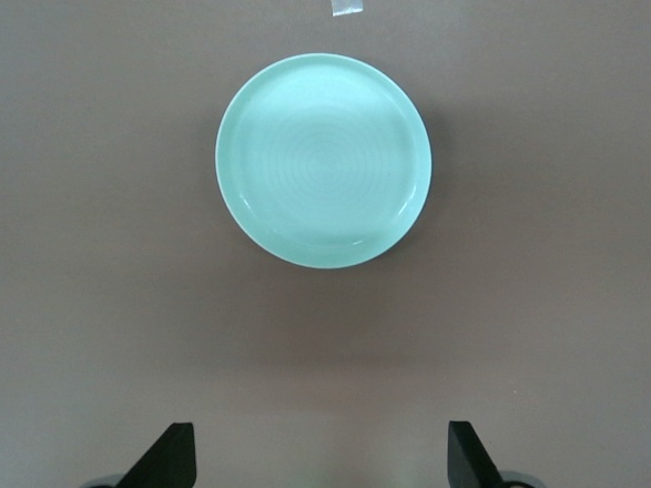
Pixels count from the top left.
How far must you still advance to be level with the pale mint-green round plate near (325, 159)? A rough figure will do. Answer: approximately 233mm
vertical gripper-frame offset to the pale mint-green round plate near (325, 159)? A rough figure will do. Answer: 141mm up
